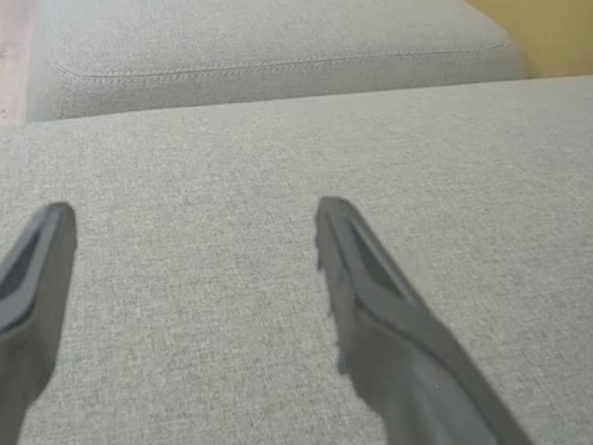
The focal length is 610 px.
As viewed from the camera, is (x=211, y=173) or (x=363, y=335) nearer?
(x=363, y=335)

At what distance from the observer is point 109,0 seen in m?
0.681

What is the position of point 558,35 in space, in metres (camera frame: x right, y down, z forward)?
(0.299, -0.217, 0.738)

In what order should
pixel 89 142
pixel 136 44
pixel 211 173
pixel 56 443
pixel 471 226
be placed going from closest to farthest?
1. pixel 56 443
2. pixel 471 226
3. pixel 211 173
4. pixel 89 142
5. pixel 136 44

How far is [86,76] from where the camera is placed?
1.887 ft

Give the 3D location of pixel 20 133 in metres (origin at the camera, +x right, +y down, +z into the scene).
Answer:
(-0.194, -0.062, 0.402)

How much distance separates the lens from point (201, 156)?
0.374m

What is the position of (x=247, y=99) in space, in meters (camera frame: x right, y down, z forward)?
(-0.051, -0.127, 0.619)

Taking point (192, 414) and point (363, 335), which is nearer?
point (363, 335)

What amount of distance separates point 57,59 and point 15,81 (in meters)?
0.817

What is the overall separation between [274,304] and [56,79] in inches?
16.88

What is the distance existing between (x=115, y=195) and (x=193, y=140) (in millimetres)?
85

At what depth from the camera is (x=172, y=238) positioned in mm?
303

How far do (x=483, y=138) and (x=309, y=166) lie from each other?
0.393 ft

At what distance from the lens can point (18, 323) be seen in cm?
7.4

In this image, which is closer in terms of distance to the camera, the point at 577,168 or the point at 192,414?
the point at 192,414

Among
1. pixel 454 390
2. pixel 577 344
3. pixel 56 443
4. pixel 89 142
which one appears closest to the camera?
pixel 454 390

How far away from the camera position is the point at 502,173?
1.227ft

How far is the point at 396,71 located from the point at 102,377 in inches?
20.21

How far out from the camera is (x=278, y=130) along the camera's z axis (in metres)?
0.413

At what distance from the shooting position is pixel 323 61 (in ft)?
2.086

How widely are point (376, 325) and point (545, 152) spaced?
13.68 inches

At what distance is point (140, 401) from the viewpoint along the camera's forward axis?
0.228 meters
